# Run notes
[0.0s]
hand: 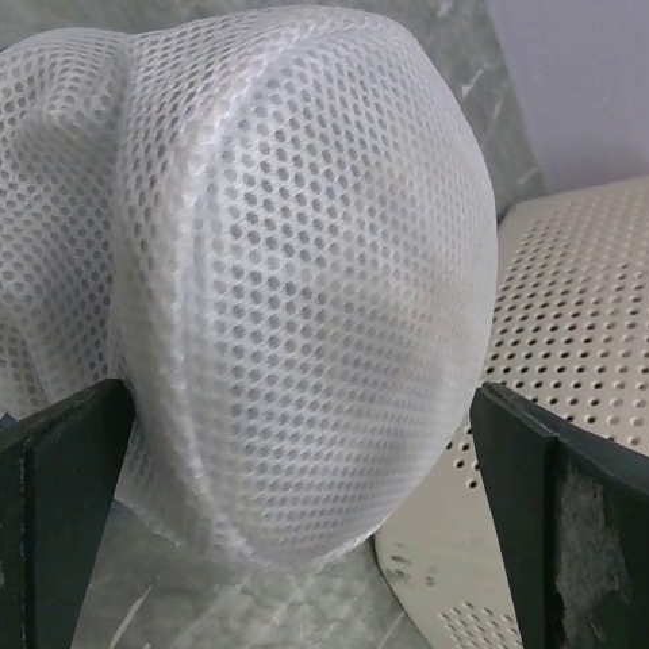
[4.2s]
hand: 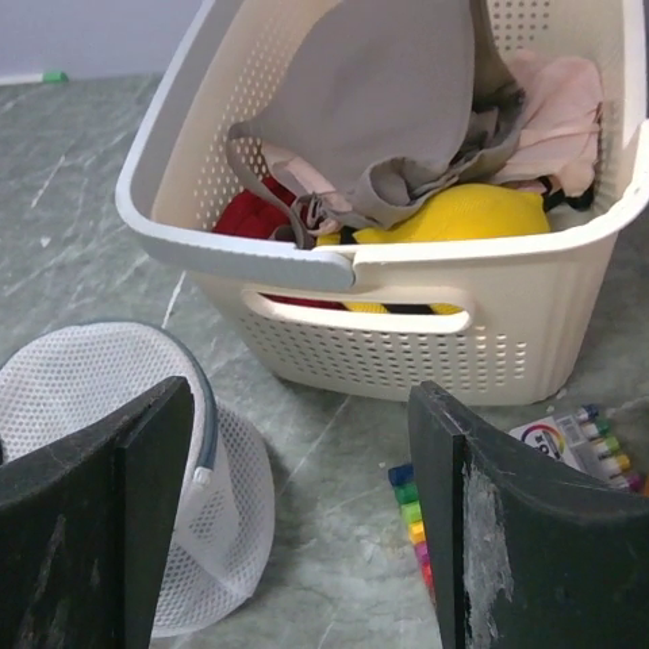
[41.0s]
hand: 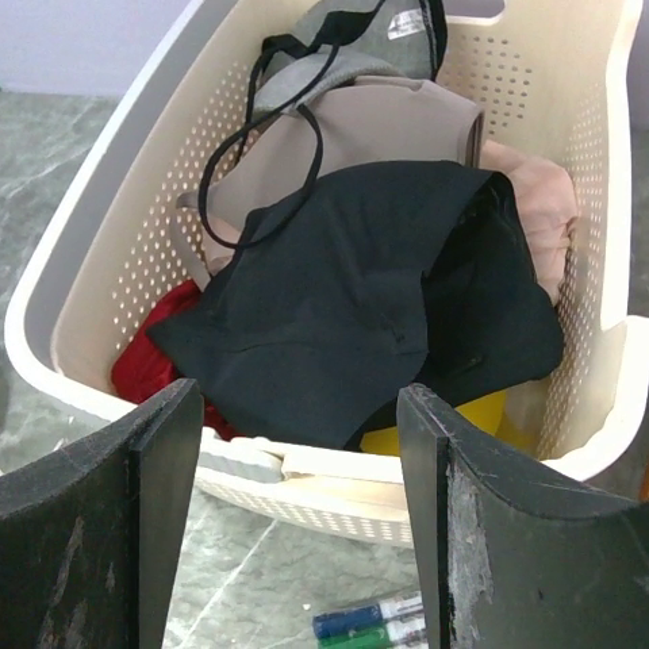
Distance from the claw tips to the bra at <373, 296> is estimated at 0.109 m.
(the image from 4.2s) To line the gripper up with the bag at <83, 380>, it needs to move 0.133 m to the left.
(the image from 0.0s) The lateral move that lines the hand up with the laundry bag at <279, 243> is 0.003 m to the left.
